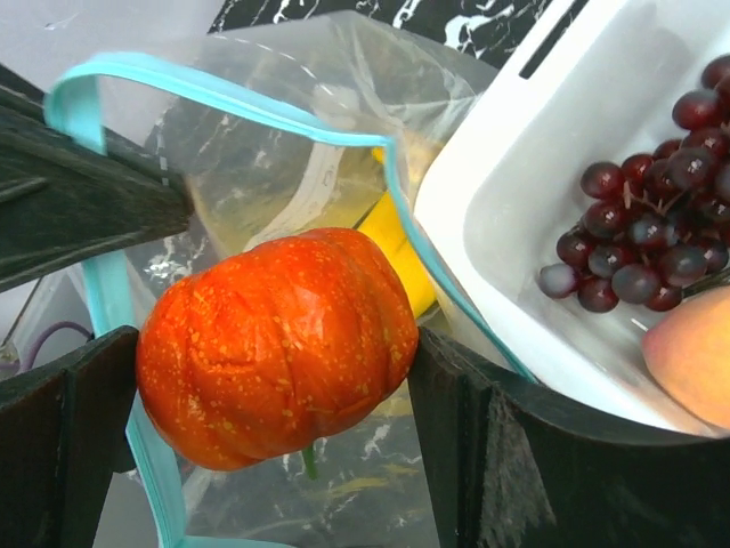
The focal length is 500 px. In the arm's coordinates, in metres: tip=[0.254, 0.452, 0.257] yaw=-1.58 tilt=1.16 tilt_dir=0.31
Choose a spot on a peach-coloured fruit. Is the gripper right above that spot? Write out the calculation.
Peach-coloured fruit: at (714, 343)
Spot straight below the gripper: (273, 336)
Error right in the picture ≈ 0.119 m
Error up in the picture ≈ -0.002 m
Picture right, in the arm's axes = (cos(yaw), sin(yaw)) = (cos(-1.58), sin(-1.58)) = (-0.009, -1.000)
Picture up, in the arm's axes = (-sin(yaw), cos(yaw)) = (1.000, -0.009)
Move = error right * picture right + error up * picture up = 0.119 * (-0.009, -1.000) + (-0.002) * (1.000, -0.009) = (-0.003, -0.119) m
New position = tip + move = (0.254, 0.452) + (-0.003, -0.119) = (0.251, 0.333) m
Length of the move = sqrt((-0.003)^2 + (-0.119)^2) = 0.119 m
Lined up (within 0.02 m)? 0.119 >= 0.02, so no
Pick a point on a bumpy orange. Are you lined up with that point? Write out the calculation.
Bumpy orange: at (277, 341)
Spot straight below the gripper: (273, 336)
Error right in the picture ≈ 0.027 m
Error up in the picture ≈ -0.005 m
Picture right, in the arm's axes = (cos(yaw), sin(yaw)) = (cos(-1.58), sin(-1.58)) = (-0.009, -1.000)
Picture up, in the arm's axes = (-sin(yaw), cos(yaw)) = (1.000, -0.009)
Move = error right * picture right + error up * picture up = 0.027 * (-0.009, -1.000) + (-0.005) * (1.000, -0.009) = (-0.005, -0.027) m
New position = tip + move = (0.254, 0.452) + (-0.005, -0.027) = (0.249, 0.425) m
Length of the move = sqrt((-0.005)^2 + (-0.027)^2) = 0.027 m
Lined up (within 0.02 m)? 0.027 >= 0.02, so no
